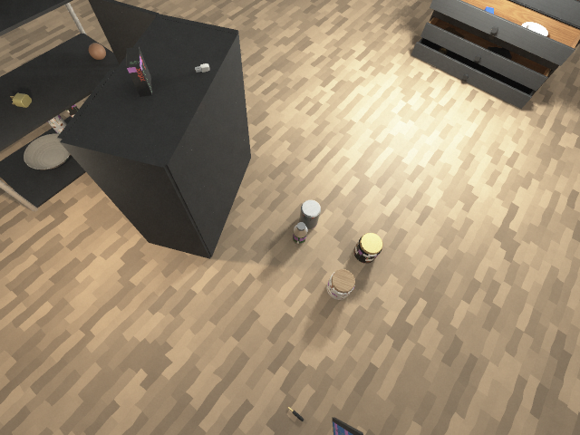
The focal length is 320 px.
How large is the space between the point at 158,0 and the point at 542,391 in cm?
258.7

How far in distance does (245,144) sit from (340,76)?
749 millimetres

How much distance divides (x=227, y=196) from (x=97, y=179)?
45.8 cm

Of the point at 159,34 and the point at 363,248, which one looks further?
the point at 363,248

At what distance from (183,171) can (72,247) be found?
715 millimetres

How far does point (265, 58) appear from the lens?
1.715 metres

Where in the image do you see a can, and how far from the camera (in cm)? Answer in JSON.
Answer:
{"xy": [310, 213], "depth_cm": 117.1}

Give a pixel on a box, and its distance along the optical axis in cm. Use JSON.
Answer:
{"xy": [139, 72], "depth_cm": 72.2}

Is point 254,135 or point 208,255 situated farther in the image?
point 254,135

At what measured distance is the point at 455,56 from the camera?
5.816 feet

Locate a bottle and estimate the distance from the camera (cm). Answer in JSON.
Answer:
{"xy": [300, 233], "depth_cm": 115.2}

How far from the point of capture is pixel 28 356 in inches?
39.97

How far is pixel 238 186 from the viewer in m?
1.322

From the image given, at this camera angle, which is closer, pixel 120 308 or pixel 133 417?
pixel 133 417

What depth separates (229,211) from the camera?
1.281m

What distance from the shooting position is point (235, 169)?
1209mm

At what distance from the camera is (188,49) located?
0.866 meters

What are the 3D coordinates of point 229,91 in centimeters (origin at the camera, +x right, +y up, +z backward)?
(-17.8, 37.2, -95.4)

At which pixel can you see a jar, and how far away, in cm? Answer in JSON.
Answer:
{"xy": [368, 247], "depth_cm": 112.8}

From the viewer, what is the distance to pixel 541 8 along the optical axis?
139.8cm

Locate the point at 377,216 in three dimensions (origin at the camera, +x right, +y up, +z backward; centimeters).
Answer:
(35.4, 0.5, -130.4)
